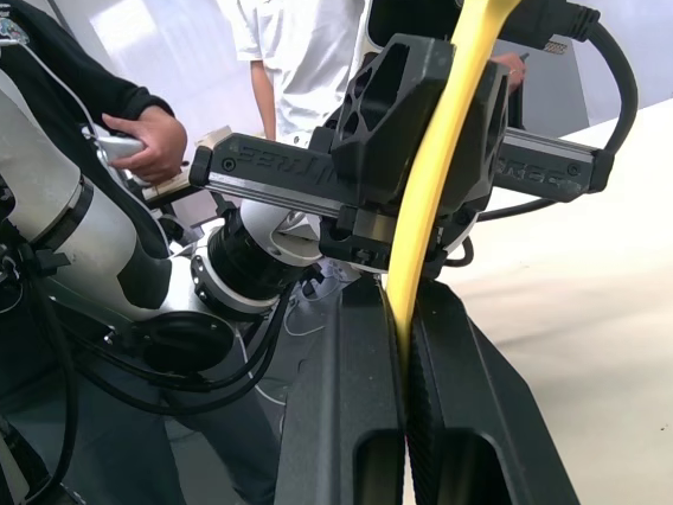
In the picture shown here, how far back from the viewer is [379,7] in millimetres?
144

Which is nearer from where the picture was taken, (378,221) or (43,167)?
(378,221)

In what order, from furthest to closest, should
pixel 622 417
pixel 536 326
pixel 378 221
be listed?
pixel 536 326 → pixel 622 417 → pixel 378 221

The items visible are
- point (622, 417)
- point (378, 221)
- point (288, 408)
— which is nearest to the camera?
point (288, 408)

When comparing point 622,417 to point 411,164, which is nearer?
point 411,164

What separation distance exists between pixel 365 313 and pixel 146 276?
0.26 metres

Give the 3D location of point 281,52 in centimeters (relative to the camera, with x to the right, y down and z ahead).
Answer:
(-12.5, -45.0, 104.7)

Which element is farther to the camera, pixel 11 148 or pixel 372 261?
pixel 11 148

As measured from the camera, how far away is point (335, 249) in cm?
12.9

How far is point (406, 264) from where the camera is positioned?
0.07m

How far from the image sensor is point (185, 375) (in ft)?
1.11

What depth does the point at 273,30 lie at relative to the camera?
1.04 metres

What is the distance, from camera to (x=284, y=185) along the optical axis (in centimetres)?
12.8

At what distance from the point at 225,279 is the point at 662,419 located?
0.24 metres

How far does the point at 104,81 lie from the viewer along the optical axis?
792 millimetres

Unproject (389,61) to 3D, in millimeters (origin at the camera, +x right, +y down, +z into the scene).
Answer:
(10, -35, 86)

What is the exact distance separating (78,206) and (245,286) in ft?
0.34

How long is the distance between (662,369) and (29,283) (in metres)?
0.34

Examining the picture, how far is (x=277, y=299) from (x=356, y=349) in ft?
0.83

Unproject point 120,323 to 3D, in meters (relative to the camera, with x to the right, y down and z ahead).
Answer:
(-0.138, 0.045, 0.300)

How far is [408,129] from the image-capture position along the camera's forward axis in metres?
0.08

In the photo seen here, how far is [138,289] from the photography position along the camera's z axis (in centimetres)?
29.4

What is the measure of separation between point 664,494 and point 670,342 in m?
0.09
